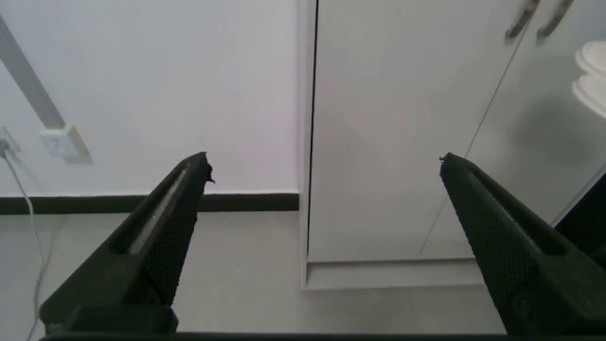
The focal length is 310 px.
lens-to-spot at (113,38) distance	52.6 centimeters
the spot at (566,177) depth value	45.4 centimeters
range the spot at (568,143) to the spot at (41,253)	103.0 centimeters
